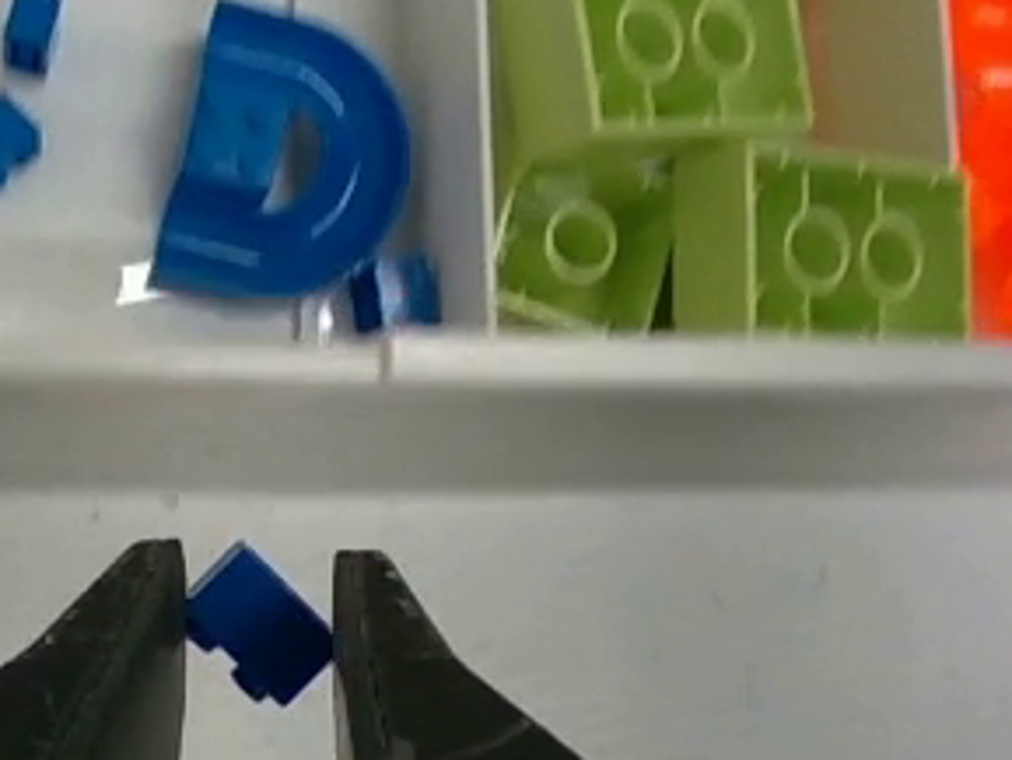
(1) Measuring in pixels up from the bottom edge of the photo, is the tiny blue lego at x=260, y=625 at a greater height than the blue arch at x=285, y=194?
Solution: No.
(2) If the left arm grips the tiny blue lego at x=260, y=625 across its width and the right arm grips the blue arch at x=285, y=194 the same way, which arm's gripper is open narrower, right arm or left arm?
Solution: Left arm.
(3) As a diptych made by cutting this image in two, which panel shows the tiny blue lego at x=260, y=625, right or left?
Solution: Left.
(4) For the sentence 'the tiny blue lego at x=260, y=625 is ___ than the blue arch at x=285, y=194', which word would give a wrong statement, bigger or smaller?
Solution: Bigger.
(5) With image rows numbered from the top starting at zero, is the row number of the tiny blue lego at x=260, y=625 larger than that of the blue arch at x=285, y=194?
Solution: Yes.
